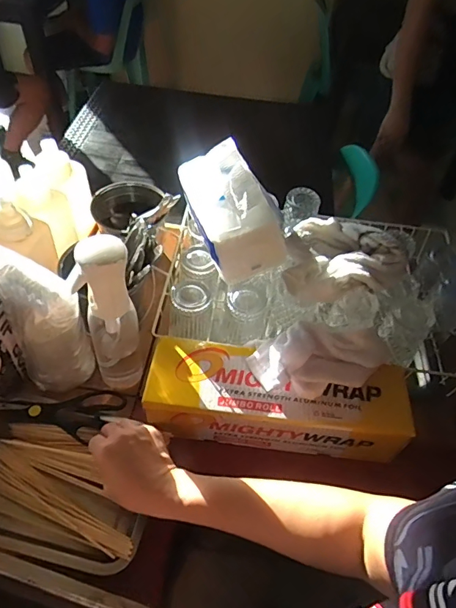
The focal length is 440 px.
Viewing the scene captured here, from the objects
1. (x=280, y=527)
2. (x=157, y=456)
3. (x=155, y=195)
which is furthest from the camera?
(x=155, y=195)

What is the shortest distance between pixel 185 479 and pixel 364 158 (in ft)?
3.94

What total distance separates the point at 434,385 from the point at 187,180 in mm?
522

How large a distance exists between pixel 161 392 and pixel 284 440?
0.19 meters

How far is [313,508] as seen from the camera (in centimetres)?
42.8

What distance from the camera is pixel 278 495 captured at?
0.45m

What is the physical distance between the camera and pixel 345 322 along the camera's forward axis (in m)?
0.62

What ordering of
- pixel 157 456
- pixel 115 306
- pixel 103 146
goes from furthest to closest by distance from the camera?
pixel 103 146 → pixel 115 306 → pixel 157 456

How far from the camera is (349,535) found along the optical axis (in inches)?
15.90

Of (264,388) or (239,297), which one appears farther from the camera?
(239,297)

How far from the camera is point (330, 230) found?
66.8cm

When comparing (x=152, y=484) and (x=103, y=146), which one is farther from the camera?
(x=103, y=146)

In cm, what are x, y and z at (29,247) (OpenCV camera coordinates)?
(-30.0, -8.6, 66.6)

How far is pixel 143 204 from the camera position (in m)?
0.85

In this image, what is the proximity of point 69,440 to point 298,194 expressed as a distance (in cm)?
56.2

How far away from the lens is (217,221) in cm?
60.4

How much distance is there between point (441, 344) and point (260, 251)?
369mm

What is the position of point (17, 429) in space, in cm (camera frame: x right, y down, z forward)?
(-30.1, 17.9, 62.9)

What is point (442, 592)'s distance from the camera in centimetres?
24.9

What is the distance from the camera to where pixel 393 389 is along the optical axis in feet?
2.00

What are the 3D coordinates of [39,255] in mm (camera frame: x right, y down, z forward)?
(-294, -75, 686)

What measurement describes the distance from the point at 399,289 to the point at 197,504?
425mm

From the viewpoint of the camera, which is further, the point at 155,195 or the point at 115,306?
the point at 155,195
